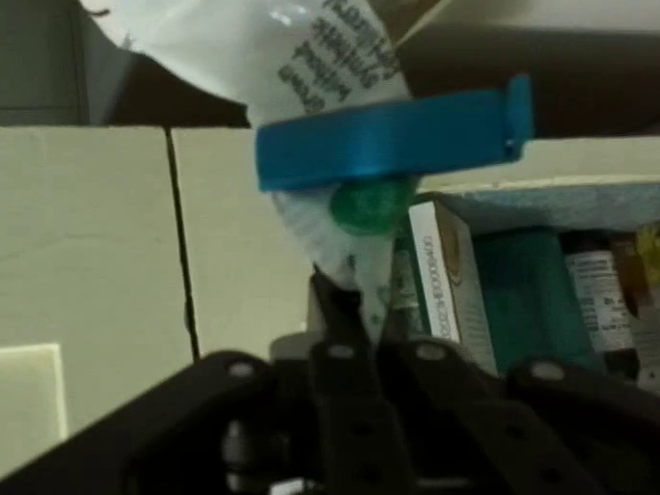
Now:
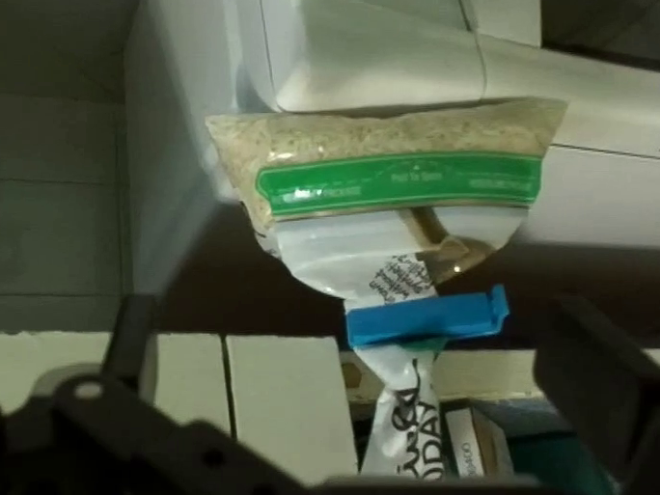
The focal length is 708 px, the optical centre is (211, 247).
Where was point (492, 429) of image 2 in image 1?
[457, 225]
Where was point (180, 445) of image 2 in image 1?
on the gripper
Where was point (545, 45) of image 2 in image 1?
out of view
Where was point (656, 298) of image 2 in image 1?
[639, 92]
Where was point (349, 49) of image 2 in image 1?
out of view
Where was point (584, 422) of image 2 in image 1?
on the gripper
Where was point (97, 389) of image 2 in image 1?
on the gripper
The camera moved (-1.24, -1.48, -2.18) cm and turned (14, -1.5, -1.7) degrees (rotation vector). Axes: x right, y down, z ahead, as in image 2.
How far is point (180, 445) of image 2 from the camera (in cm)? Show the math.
Match in image 1: it moves with the camera, so can't triangulate
Depth by eye ≈ 9.4 cm
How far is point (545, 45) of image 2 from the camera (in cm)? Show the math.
Match in image 1: out of view, so can't triangulate
Depth by eye ≈ 29.3 cm
